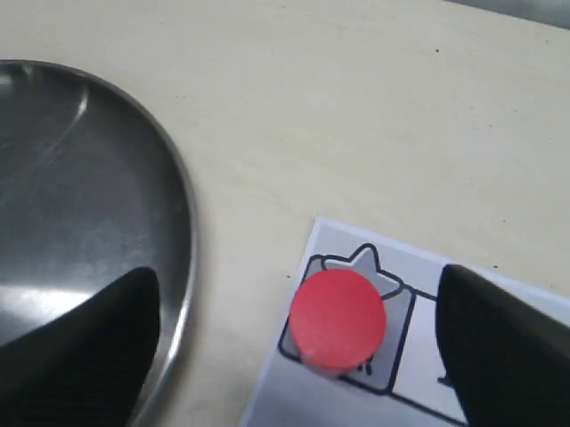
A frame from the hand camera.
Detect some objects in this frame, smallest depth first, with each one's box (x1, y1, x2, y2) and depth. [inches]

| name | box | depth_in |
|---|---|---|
| red round cap | [289, 270, 387, 375] | 6.1 |
| white paper sheet | [240, 217, 570, 427] | 7.7 |
| dark metal pan | [0, 60, 197, 425] | 9.6 |

